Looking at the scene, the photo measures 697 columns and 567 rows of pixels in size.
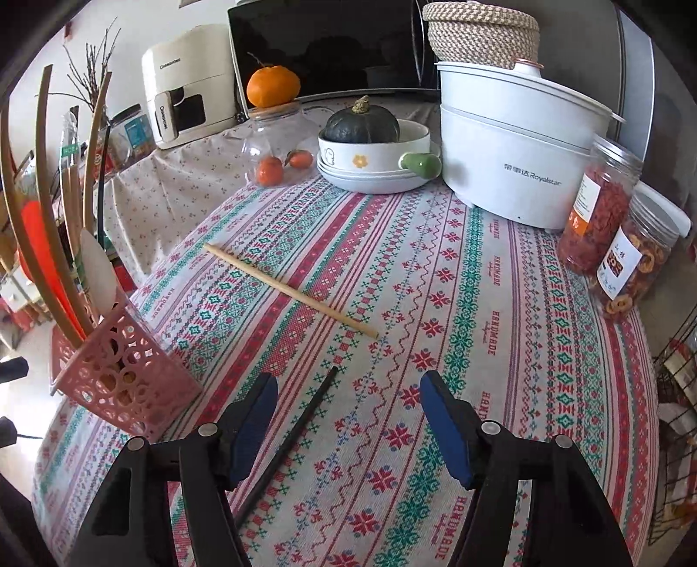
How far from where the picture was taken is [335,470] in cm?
13.6

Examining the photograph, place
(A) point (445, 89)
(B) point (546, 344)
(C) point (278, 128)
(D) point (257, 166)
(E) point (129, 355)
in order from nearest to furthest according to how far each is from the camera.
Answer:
(E) point (129, 355), (B) point (546, 344), (A) point (445, 89), (C) point (278, 128), (D) point (257, 166)

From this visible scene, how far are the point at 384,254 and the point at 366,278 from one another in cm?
3.5

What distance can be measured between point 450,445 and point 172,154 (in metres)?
0.692

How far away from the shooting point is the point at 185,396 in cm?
16.3

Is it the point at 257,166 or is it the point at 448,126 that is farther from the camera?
the point at 257,166

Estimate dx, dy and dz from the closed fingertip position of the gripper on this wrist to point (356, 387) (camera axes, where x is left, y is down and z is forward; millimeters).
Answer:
(-3, 16, 42)

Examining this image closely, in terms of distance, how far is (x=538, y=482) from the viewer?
5.3 cm

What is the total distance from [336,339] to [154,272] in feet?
0.871

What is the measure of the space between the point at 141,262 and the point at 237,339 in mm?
575

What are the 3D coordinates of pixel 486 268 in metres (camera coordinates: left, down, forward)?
(-0.127, -0.036, 0.226)

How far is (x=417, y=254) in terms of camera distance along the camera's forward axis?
247 mm

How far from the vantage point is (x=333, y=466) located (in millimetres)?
138

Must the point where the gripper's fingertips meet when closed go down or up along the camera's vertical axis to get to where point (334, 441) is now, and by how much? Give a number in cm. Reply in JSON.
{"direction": "down", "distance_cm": 4.5}

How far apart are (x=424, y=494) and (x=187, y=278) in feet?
0.973

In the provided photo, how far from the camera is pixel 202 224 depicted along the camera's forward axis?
1.096 ft

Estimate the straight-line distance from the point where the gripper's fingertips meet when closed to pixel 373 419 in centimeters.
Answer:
4.4

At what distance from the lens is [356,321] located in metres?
0.205

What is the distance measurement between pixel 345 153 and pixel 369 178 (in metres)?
0.042

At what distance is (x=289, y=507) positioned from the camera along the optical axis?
0.122 metres

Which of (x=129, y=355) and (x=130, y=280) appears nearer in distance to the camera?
(x=129, y=355)

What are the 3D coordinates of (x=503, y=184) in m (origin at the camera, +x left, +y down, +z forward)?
(-0.162, -0.129, 0.230)

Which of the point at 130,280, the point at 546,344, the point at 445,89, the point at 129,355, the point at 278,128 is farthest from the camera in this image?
the point at 130,280

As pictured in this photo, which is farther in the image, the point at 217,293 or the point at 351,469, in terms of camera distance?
the point at 217,293

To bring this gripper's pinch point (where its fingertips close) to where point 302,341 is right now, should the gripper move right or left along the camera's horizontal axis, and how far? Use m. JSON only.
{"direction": "left", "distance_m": 0.036}

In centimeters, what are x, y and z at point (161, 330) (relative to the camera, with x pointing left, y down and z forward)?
(18.9, 2.3, 22.0)

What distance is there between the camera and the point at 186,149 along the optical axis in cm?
44.1
